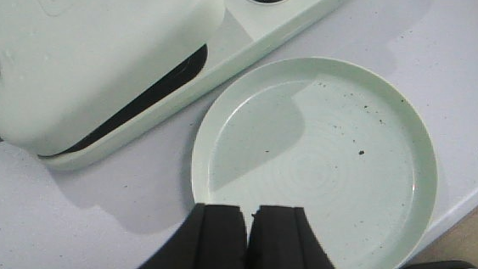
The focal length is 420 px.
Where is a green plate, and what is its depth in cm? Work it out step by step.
Position in the image: (318, 135)
Edges: (217, 99), (429, 218)
Size in pixels = √((429 − 217)² + (218 − 99)²) = 243 px
True size ≈ 18.3 cm
Depth = focal length × true size / size in pixels = 420 × 18.3 / 243 = 31.6 cm
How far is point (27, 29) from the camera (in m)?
0.261
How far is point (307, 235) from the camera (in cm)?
10.1
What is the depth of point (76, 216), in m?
0.332
